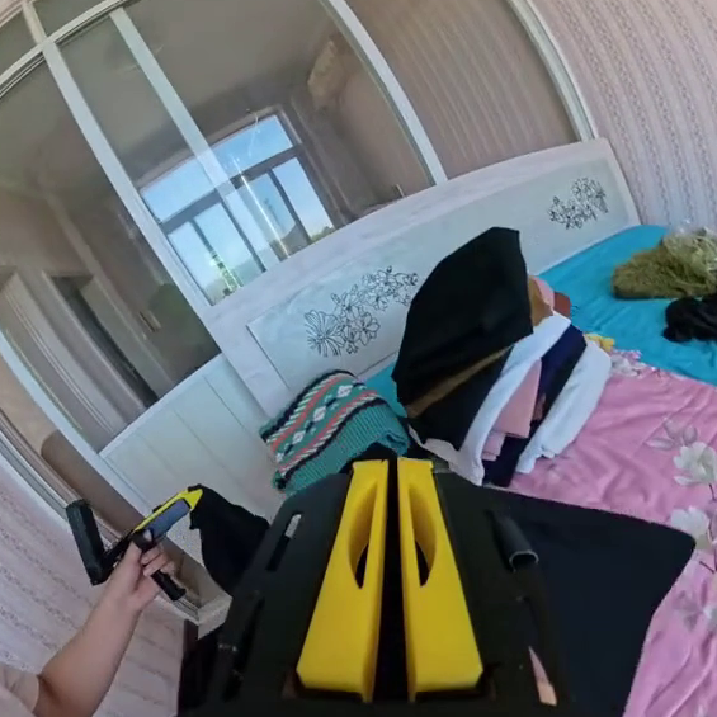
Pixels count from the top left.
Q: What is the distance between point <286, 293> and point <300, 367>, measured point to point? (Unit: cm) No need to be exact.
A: My estimate is 24 centimetres.
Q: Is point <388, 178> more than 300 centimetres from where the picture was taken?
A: No
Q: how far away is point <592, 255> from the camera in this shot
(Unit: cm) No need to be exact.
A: Roughly 129 centimetres.
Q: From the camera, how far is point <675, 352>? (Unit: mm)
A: Its depth is about 646 millimetres.
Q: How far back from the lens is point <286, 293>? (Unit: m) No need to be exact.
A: It's 1.16 metres away.
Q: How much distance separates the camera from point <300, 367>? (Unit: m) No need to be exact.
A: The camera is 1.18 metres from point <300, 367>.
